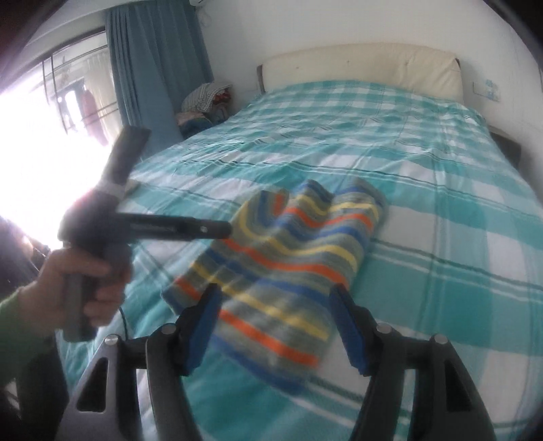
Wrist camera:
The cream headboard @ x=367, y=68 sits 979 millimeters from the camera.
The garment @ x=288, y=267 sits 205 millimeters from the camera.
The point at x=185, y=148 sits 1010 millimeters from the camera.
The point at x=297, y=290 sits 179 millimeters from the camera.
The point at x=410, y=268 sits 183 millimeters from the camera.
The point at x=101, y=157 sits 1998 millimeters from the camera.
